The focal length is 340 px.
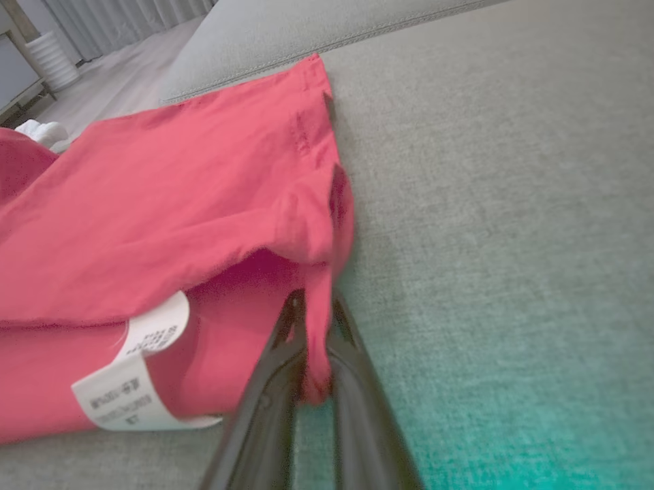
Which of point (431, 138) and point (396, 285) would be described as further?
point (431, 138)

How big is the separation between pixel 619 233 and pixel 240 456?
11.5 cm

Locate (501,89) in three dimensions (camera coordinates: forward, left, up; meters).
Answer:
(0.162, -0.080, 0.072)

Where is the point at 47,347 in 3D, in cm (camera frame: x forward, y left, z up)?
(11.1, 10.1, -3.7)

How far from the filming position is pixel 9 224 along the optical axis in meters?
0.182

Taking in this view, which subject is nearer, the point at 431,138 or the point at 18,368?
the point at 18,368

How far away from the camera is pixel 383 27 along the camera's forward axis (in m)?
0.431

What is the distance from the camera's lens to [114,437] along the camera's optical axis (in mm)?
90

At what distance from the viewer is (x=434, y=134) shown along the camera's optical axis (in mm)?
149

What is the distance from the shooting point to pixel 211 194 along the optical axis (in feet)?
0.462

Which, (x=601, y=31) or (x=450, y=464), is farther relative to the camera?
(x=601, y=31)

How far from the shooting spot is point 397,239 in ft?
0.373

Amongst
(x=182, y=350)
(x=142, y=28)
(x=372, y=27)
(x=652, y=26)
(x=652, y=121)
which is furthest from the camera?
(x=142, y=28)

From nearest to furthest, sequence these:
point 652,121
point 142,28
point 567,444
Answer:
1. point 567,444
2. point 652,121
3. point 142,28

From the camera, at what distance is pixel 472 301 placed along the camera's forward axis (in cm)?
9.4

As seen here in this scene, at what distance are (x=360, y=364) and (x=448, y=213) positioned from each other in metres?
0.068

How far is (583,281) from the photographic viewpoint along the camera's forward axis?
0.090m

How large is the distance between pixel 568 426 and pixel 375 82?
0.613 feet

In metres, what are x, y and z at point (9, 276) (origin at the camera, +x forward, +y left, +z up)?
(0.146, 0.149, -0.014)

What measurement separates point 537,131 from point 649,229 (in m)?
0.056

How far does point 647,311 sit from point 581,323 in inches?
0.63

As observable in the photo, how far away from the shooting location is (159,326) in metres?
0.100

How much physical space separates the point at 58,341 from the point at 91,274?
27 millimetres
